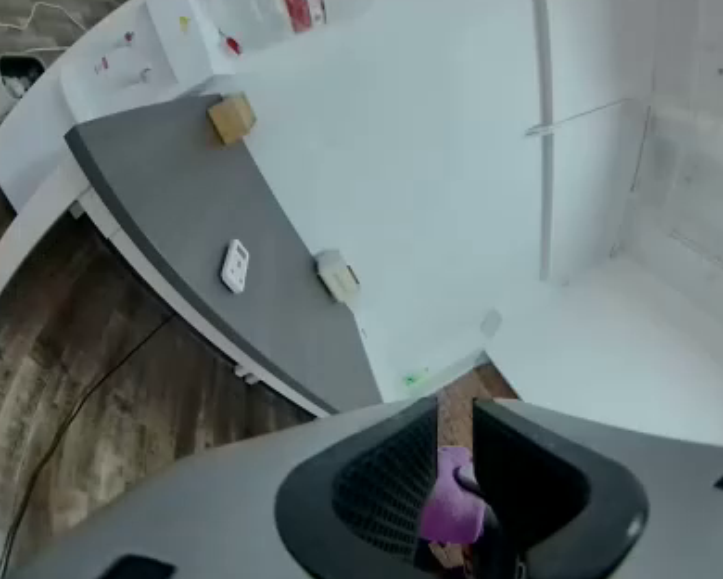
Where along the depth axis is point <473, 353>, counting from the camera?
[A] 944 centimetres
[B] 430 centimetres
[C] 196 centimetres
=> C
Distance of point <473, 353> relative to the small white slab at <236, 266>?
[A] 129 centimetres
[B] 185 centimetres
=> B
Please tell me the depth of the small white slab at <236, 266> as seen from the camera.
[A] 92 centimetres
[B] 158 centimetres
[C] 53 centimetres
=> C
